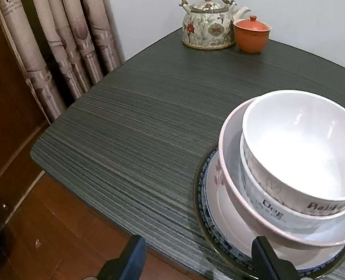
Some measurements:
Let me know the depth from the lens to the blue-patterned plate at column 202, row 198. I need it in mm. 205 mm.
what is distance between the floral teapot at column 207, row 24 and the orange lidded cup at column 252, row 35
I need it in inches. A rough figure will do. Around 4 in, point to point.
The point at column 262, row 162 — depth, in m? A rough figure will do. That's 0.12 m.
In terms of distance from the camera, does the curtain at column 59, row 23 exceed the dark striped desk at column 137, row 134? yes
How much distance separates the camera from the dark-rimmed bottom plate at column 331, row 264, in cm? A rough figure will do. Close to 14 cm.
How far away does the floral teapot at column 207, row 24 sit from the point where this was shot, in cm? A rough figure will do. Around 44 cm.
